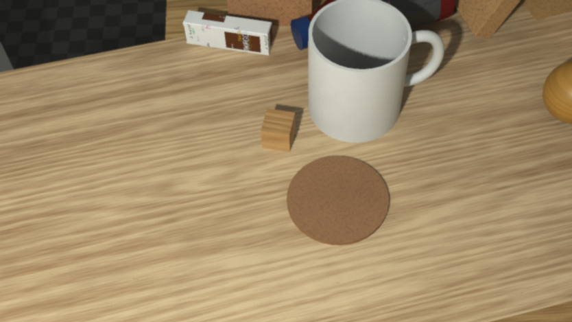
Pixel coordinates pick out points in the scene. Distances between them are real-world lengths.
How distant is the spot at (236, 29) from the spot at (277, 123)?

118 mm.

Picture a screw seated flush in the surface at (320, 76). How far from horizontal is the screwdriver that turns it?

0°.

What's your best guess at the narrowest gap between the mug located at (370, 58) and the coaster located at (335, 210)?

19 mm.

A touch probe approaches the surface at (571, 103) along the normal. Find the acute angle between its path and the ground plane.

26°.

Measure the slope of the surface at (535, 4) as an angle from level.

90°.

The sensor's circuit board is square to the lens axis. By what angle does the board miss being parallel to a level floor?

35°.

